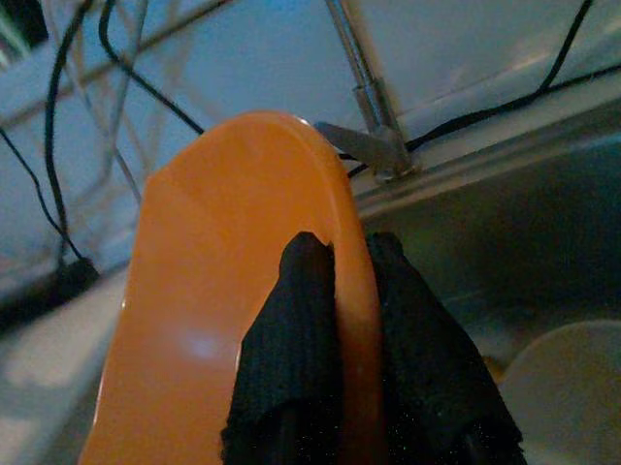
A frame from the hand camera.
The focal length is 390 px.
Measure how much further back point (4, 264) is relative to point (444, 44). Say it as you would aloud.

seventeen centimetres

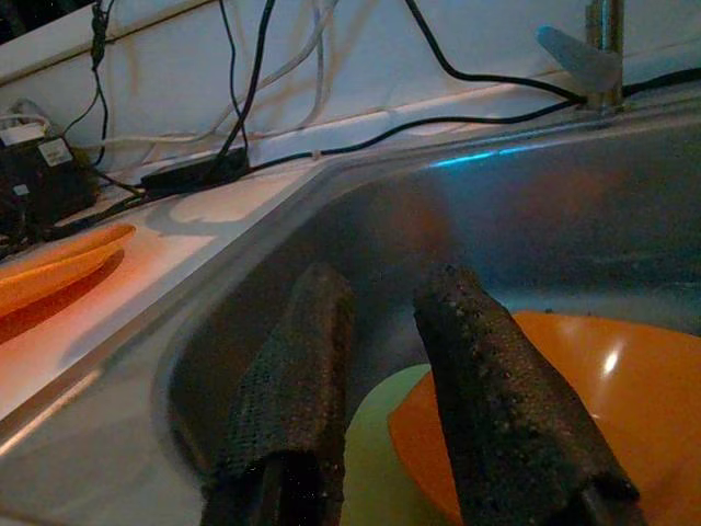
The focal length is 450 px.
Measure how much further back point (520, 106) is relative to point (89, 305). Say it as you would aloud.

seventeen centimetres

